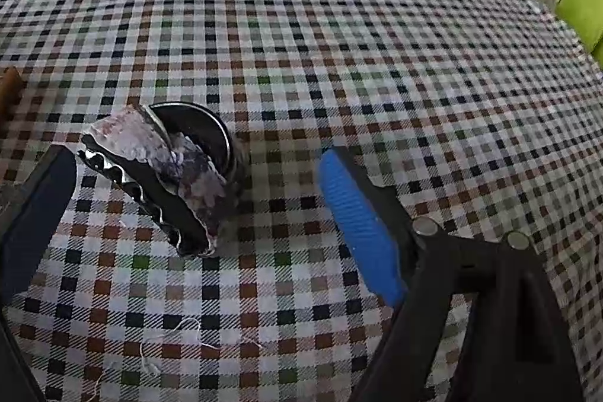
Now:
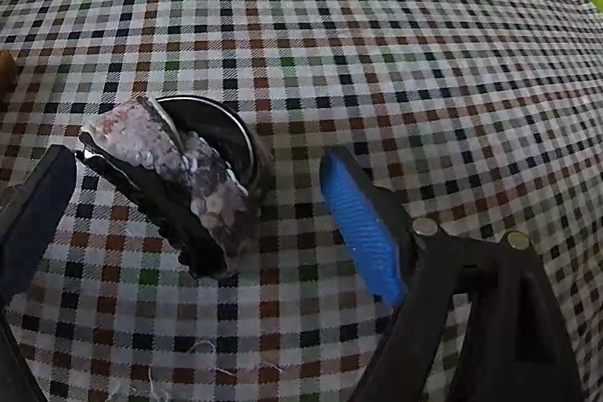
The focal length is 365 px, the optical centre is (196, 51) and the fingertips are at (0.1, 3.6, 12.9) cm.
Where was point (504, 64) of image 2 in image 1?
[468, 80]
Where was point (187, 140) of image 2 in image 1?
[175, 139]
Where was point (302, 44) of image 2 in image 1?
[277, 64]
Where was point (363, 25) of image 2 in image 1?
[333, 48]
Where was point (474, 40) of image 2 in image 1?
[439, 59]
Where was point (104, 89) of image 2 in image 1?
[101, 103]
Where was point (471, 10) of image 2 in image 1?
[438, 33]
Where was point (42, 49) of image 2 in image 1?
[44, 67]
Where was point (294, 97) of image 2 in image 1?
[269, 110]
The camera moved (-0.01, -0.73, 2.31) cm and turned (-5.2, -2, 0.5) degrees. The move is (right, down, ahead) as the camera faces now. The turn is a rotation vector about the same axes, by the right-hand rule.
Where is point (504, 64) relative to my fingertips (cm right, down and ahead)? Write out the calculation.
Match in image 1: (468, 80)
Lens distortion: too large to triangulate
Estimated depth ~ 15.5 cm
Right of the camera ~ 17.9 cm
Down from the camera ~ 0.8 cm
From the fingertips = (right, down, depth) - fingertips = (17.9, 0.8, 15.5) - (0.1, 3.6, 12.9) = (17.8, -2.8, 2.6) cm
If I closed now, would that point be between the fingertips? no
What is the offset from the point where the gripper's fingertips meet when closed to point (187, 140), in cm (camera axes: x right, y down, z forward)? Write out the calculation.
Match in image 1: (175, 139)
Lens distortion: small
With the camera's turn undone = (175, 139) rotated by (5.2, 2, -0.5) degrees = (189, 105)
Parallax in y = 105 - 140 = -35 px
Pixels from centre = 105 - 51 = 54 px
Depth = (focal length * move down - pixels from centre * move ahead) / parallax = (365 * (-0.73) - 54 * 2.31) / (-35) = (-266.45 - 124.74) / (-35) = -391.19 / (-35) = 11.2 cm
Right of the camera = (x - centre x) * depth / focal length = (187 - 196) * 11.2 / 365 = -0.3 cm
Down from the camera = (y - centre y) * depth / focal length = (140 - 51) * 11.2 / 365 = 2.7 cm
From the fingertips = (right, down, depth) - fingertips = (-0.3, 2.7, 11.2) - (0.1, 3.6, 12.9) = (-0.4, -0.9, -1.7) cm
If I closed now, would that point be between the fingertips? maybe
